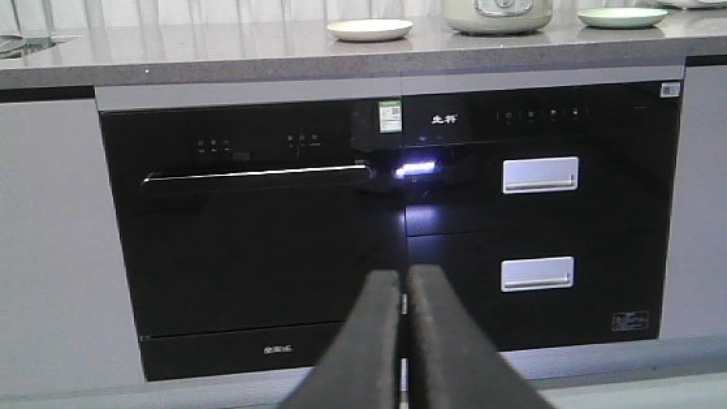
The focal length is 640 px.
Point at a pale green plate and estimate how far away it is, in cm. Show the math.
Position in the image: (622, 17)
Opposite edges: (579, 18), (663, 18)
Span in pixels = 663 - 579 = 84 px
True span ≈ 17.9 cm
Depth = focal length · true span / span in pixels = 640 · 17.9 / 84 = 136.4 cm
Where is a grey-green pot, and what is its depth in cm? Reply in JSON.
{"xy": [500, 3], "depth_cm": 135.3}
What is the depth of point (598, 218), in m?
1.427
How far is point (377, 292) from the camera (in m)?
0.109
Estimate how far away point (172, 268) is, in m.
1.354
